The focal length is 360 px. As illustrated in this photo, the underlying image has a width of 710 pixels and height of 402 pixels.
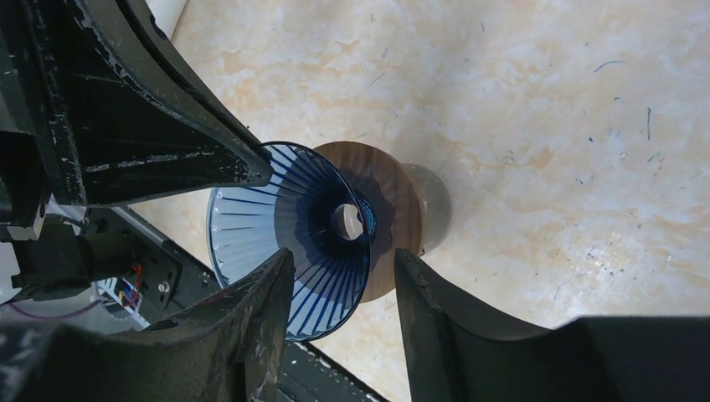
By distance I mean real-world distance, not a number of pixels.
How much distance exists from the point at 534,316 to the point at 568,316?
0.086ft

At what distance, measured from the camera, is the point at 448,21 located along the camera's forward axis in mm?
328

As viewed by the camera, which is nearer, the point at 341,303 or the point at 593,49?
the point at 341,303

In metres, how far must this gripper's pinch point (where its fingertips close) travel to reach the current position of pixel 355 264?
0.05

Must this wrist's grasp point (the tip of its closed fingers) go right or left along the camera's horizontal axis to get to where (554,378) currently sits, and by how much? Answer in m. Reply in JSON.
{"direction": "right", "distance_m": 0.027}

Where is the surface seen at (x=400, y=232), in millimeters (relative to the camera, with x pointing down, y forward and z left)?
(16, 206, -26)

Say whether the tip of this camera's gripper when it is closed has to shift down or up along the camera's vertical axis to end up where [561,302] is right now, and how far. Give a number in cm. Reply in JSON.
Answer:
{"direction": "down", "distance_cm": 6.3}

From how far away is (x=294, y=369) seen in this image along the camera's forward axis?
410mm

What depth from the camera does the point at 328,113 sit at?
38.0 cm

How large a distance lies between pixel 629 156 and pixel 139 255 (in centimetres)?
56.3

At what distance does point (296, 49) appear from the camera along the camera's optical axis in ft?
1.28

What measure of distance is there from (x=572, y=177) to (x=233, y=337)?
0.31 metres

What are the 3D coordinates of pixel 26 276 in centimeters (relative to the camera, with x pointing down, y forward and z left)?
(7.4, 36.3, 33.4)

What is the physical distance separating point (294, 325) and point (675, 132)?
1.004ft

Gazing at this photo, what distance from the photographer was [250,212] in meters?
0.20

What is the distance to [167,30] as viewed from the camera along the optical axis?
1.467 ft

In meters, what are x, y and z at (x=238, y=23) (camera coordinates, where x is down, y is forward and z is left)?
(-0.210, 0.420, 0.137)

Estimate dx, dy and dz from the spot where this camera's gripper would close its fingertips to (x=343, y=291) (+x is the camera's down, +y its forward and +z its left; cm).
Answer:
(2.3, 3.1, 0.2)

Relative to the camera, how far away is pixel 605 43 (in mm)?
282

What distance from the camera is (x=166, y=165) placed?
0.505 ft

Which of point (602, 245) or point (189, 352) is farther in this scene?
point (602, 245)

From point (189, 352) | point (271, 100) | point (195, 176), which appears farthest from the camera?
point (271, 100)

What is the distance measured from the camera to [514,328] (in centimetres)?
6.7

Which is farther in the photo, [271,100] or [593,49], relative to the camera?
[271,100]

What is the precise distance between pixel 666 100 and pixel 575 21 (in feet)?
0.30

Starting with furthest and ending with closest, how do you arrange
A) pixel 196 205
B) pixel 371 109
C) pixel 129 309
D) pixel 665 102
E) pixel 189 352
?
pixel 129 309
pixel 196 205
pixel 371 109
pixel 665 102
pixel 189 352

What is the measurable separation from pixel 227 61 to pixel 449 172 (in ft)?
0.96
